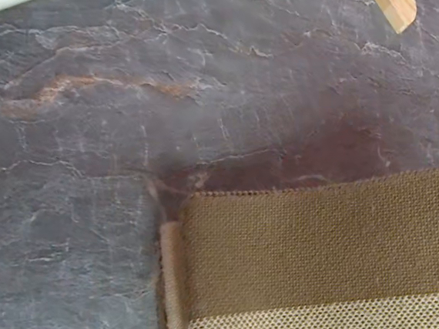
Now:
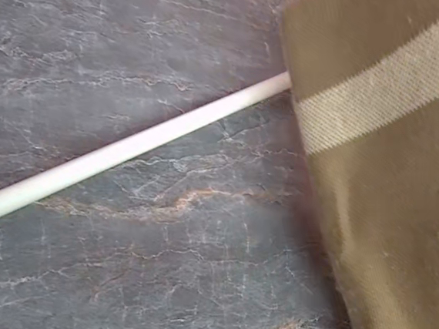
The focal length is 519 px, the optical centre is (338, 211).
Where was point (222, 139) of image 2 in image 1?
[112, 5]
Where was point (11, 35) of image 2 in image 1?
out of view
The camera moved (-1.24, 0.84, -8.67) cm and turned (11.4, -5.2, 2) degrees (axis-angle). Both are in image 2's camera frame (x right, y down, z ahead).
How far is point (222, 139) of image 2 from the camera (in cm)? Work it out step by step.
Match in image 1: (112, 5)
Lens distortion: small, but non-square pixels can throw off triangulation
Estimated depth ~ 40.8 cm
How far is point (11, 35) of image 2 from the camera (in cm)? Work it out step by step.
Match in image 1: out of view, so can't triangulate
Estimated depth ~ 37.1 cm
